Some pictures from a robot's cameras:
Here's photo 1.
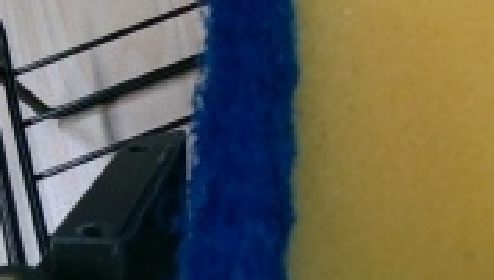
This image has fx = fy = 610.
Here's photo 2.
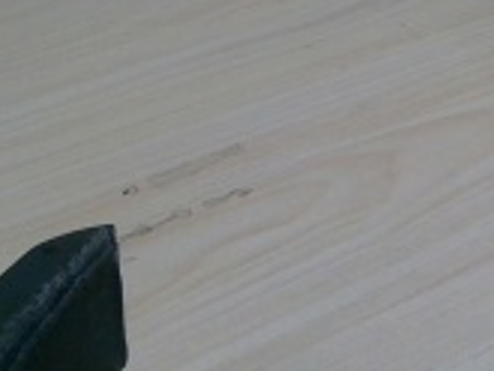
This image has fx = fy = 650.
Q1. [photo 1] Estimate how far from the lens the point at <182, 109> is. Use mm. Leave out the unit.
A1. 208

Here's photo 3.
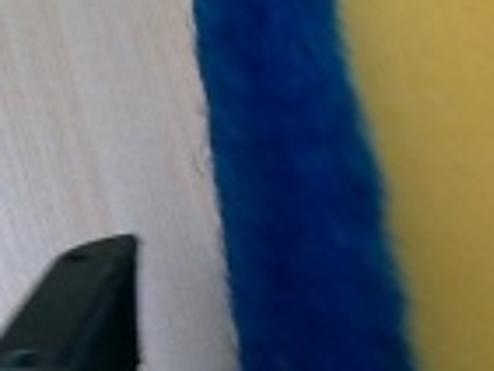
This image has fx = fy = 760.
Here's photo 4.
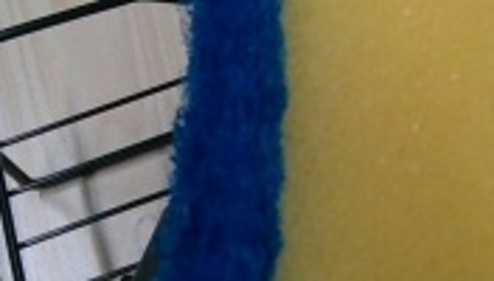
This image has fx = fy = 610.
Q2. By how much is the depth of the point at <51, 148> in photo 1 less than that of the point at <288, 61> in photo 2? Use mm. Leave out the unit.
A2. 101

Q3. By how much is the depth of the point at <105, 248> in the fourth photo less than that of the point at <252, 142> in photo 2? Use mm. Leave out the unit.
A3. 66

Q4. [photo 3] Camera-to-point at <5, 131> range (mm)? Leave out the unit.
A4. 176

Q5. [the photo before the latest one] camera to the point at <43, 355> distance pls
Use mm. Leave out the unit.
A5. 77

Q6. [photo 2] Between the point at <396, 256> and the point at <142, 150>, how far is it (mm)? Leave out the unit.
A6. 123

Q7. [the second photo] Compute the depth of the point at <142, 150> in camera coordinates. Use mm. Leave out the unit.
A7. 284

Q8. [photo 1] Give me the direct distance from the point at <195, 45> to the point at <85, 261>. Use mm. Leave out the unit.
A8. 153

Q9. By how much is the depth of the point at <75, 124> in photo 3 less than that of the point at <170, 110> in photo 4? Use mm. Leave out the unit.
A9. 53

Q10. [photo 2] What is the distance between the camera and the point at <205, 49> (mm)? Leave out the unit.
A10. 335

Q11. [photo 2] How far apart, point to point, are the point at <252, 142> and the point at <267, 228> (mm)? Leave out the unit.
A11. 51

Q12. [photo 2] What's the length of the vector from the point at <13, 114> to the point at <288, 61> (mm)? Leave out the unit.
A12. 133

